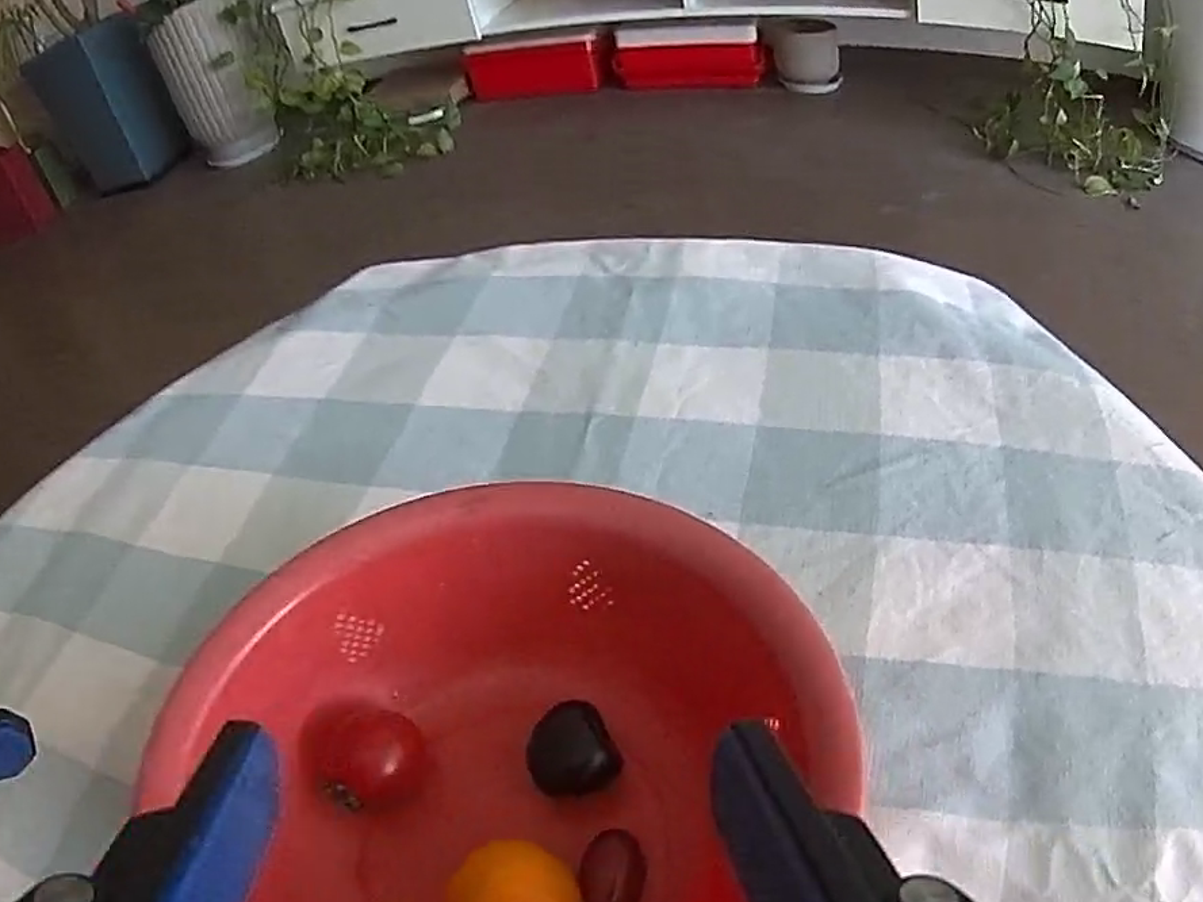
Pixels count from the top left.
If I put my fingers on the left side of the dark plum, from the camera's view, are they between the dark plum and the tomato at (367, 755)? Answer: yes
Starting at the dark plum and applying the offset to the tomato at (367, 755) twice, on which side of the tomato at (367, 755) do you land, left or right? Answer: left
